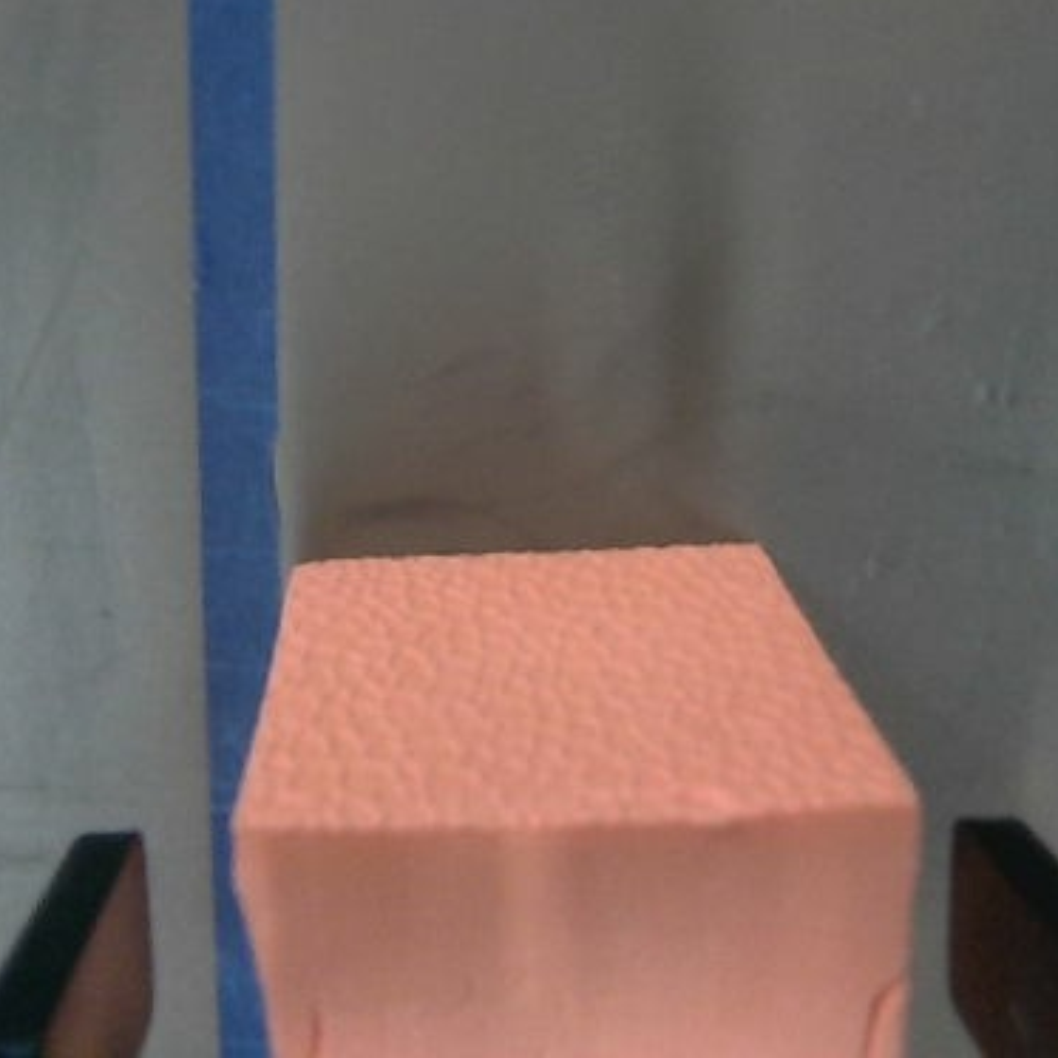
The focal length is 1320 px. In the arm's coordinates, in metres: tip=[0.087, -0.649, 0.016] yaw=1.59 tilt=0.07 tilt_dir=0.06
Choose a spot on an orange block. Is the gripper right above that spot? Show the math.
Orange block: at (571, 804)
Where the gripper would land: (532, 791)
Gap right in the picture: about 0.001 m
Gap up in the picture: about 0.029 m
Picture right, in the arm's axes = (cos(yaw), sin(yaw)) = (cos(1.59), sin(1.59)) = (-0.019, 1.000)
Picture up, in the arm's axes = (-sin(yaw), cos(yaw)) = (-1.000, -0.019)
Move = gap right * picture right + gap up * picture up = 0.001 * (-0.019, 1.000) + 0.029 * (-1.000, -0.019) = (-0.029, 0.000) m
Target = tip + move = (0.087, -0.649) + (-0.029, 0.000) = (0.058, -0.649) m
Length of the move = sqrt((-0.029)^2 + 0.000^2) = 0.029 m
Lined up (within 0.02 m)? 0.029 >= 0.02, so no
